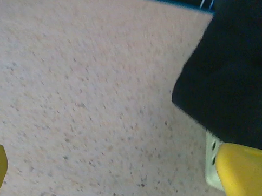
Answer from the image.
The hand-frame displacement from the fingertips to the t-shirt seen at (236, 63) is 9.6 centimeters to the right, 1.1 centimeters up and 8.0 centimeters forward.
